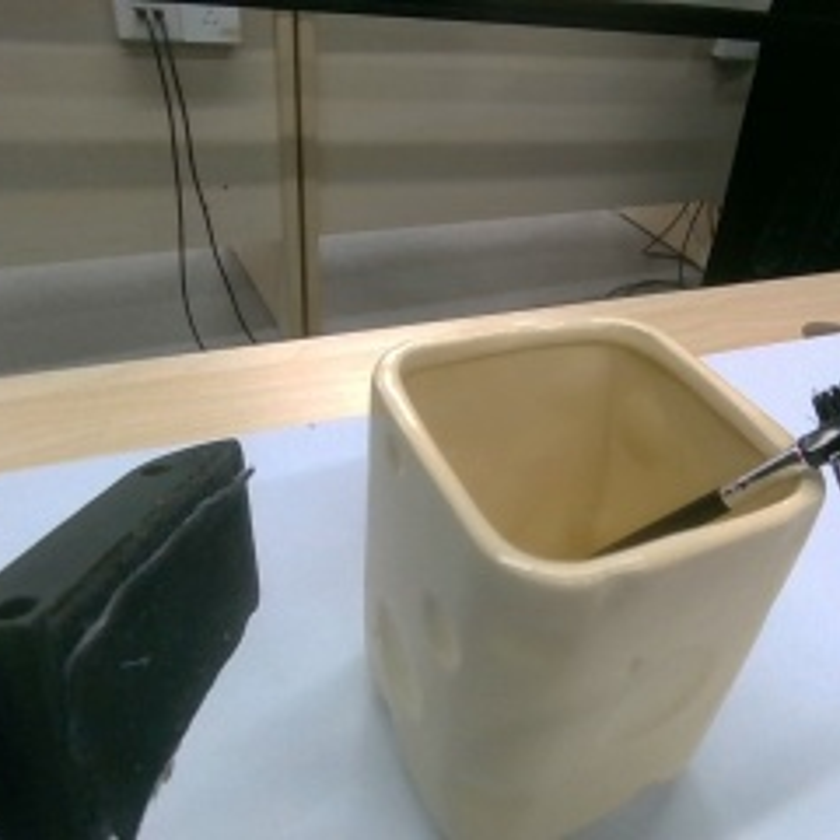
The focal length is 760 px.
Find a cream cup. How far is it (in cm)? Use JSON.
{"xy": [575, 579], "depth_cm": 12.8}
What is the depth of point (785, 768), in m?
0.22
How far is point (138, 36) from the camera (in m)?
1.09
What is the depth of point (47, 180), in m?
1.14
